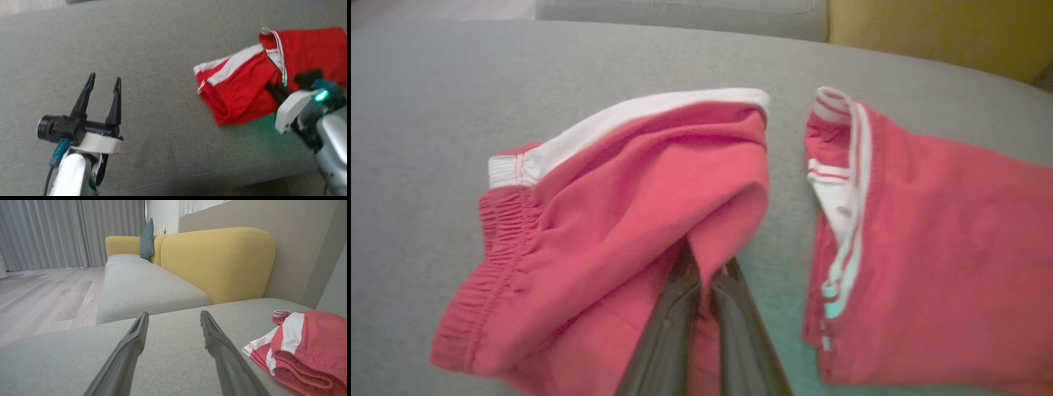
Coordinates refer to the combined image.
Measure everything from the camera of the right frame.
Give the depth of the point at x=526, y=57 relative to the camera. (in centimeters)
30.7 cm or so.
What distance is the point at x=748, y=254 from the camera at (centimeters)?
Its depth is about 18.0 cm.
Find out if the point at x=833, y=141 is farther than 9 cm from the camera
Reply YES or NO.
YES
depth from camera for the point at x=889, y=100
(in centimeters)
Roughly 27.2 cm.
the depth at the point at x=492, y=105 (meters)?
Approximately 0.255 m.
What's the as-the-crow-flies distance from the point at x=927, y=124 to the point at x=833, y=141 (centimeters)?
Somewhere around 13.0 cm.
